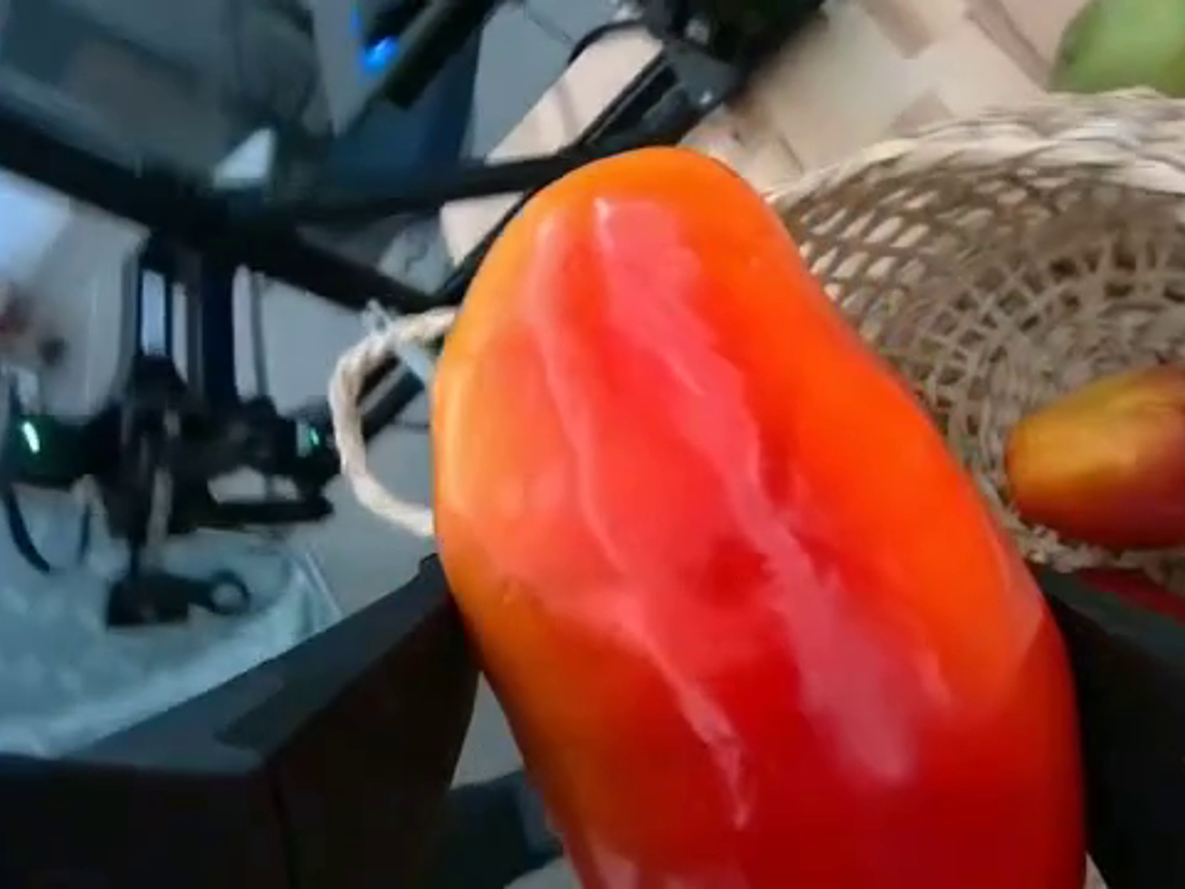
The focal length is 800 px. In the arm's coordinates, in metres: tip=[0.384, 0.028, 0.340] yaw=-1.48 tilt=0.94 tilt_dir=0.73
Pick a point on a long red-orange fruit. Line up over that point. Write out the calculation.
Long red-orange fruit: at (731, 569)
Spot straight below the gripper: (752, 585)
Offset right in the image: about 0.018 m (measured in the arm's xy plane; from this camera angle, the point appears left of the landing spot)
Offset up in the image: about -0.005 m
Image right, in the arm's axes = (cos(yaw), sin(yaw)) = (cos(-1.48), sin(-1.48)) = (0.091, -0.996)
Image up, in the arm's axes = (-sin(yaw), cos(yaw)) = (0.996, 0.091)
Move = offset right * image right + offset up * image up = 0.018 * (0.091, -0.996) + (-0.005) * (0.996, 0.091) = (-0.003, -0.018) m
New position = tip + move = (0.384, 0.028) + (-0.003, -0.018) = (0.381, 0.010) m
Distance to move = sqrt((-0.003)^2 + (-0.018)^2) = 0.018 m
Lined up before the move (within 0.02 m)? 0.018 < 0.02, so yes
